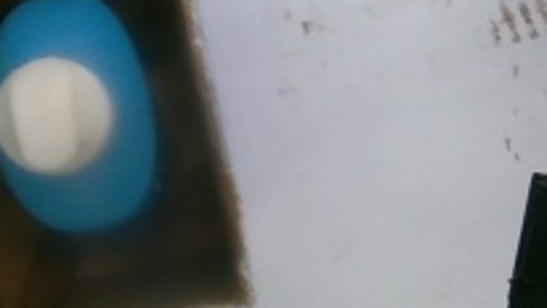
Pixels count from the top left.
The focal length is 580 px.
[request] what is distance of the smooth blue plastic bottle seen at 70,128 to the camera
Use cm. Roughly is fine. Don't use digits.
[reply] fifteen centimetres
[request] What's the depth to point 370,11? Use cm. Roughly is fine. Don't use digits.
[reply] thirty-seven centimetres
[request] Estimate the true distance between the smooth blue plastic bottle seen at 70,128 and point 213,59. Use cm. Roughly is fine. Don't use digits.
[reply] twenty-one centimetres
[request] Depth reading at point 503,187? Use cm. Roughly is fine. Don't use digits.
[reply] thirty-eight centimetres
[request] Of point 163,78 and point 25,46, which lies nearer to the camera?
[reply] point 25,46
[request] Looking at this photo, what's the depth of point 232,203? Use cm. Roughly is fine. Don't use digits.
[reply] nineteen centimetres
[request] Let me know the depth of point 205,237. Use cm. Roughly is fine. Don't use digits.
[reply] thirty-four centimetres
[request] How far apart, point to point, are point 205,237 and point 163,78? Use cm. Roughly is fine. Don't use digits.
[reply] ten centimetres
